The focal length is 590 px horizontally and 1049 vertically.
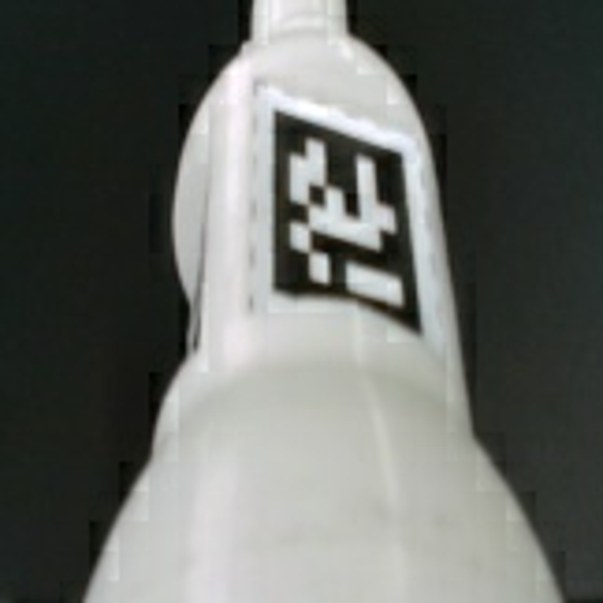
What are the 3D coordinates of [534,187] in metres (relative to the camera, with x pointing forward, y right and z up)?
(0.138, 0.053, 0.015)

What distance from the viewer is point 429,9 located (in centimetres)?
15.5

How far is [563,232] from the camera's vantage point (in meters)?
0.134

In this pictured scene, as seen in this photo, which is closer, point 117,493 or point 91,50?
point 117,493

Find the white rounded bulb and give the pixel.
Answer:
(299, 485)

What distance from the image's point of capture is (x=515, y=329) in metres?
0.126

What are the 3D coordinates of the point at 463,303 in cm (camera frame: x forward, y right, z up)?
(12.8, 3.5, 0.0)

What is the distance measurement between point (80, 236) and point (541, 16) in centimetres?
11.8

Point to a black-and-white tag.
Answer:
(348,225)

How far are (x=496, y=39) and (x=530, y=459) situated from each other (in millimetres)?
65

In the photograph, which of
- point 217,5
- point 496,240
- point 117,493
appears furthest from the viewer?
point 217,5

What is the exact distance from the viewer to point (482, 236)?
5.25 inches

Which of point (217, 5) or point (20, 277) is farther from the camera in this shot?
point (217, 5)

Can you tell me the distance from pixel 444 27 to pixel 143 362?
8.9 centimetres

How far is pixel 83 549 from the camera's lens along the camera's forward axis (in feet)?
0.358

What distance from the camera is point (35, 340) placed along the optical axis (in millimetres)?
123

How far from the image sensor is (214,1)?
0.506 feet

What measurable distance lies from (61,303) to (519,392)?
9.7 centimetres

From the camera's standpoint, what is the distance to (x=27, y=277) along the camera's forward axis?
12.7 cm
